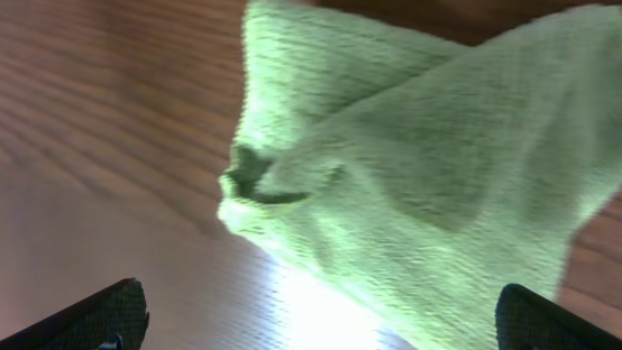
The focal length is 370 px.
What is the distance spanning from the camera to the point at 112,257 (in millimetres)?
243

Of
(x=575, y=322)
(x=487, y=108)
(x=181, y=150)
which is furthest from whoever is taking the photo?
(x=181, y=150)

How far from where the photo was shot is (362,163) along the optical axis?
0.11 m

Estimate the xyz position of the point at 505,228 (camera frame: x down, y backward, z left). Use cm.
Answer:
(1.7, -11.6, -6.3)

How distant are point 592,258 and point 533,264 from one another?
52 millimetres

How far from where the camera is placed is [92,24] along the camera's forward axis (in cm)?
22.0

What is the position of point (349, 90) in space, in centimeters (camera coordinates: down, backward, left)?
(-3.0, -12.8, -1.4)

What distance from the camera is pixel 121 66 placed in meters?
0.22

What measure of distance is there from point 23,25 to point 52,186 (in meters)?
0.11

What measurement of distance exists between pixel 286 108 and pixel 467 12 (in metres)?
0.09

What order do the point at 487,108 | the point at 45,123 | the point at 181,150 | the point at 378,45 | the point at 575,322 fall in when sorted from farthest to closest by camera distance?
the point at 45,123
the point at 181,150
the point at 378,45
the point at 487,108
the point at 575,322

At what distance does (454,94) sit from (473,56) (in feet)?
0.04

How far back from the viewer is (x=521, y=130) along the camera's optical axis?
0.10 meters

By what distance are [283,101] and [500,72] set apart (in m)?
0.07

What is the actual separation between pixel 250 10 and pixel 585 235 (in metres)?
0.16

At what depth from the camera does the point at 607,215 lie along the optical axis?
142 millimetres

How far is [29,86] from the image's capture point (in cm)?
24.7

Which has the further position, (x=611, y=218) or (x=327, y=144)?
(x=611, y=218)

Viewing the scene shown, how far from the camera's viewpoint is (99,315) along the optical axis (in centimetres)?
7.8

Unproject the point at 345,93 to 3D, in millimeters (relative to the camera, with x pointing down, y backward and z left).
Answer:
(-29, -129, -12)

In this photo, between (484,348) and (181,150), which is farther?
(181,150)

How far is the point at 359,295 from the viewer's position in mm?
128

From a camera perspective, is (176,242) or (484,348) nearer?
(484,348)
